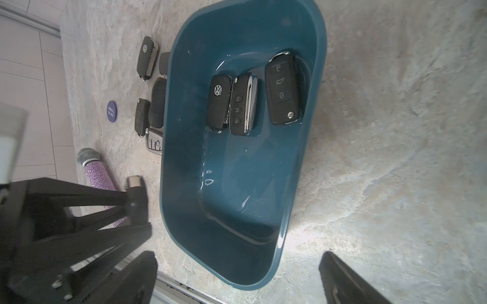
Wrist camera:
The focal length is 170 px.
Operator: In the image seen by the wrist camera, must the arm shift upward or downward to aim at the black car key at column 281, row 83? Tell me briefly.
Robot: Shift up.
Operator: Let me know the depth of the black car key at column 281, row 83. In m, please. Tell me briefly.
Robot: About 0.175 meters from the camera.
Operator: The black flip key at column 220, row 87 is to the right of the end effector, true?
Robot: No
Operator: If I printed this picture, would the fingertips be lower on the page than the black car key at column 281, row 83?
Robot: Yes.
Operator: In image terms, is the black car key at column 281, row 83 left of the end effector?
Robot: No
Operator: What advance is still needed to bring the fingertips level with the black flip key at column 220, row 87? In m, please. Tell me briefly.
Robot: It's 0.170 meters.
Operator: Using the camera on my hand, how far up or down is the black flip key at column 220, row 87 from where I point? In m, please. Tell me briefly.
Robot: Estimate: 0.069 meters up.
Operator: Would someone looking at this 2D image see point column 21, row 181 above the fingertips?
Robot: Yes.
